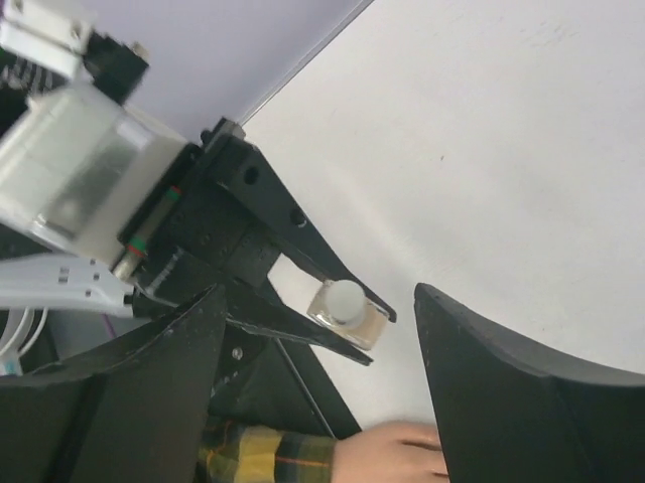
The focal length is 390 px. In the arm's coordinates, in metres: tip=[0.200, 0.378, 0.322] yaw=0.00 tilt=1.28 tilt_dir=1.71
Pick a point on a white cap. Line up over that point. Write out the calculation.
White cap: pixel (346, 302)
Where the gripper would land: (359, 313)
Offset right in the picture ~ -0.005 m
Offset up in the picture ~ 0.005 m
Picture right, in the arm's axes = (cos(yaw), sin(yaw)) = (cos(0.00), sin(0.00)) = (1.000, 0.000)
Picture up, in the arm's axes = (-sin(yaw), cos(yaw)) = (0.000, 1.000)
Move = offset right * picture right + offset up * picture up = -0.005 * (1.000, 0.000) + 0.005 * (0.000, 1.000) = (-0.005, 0.005) m
Goal = tip + move = (0.200, 0.378) + (-0.005, 0.005) = (0.195, 0.383) m
Distance to move = sqrt((-0.005)**2 + 0.005**2) = 0.007 m
Lined up before the move (within 0.02 m)? 0.007 < 0.02, so yes
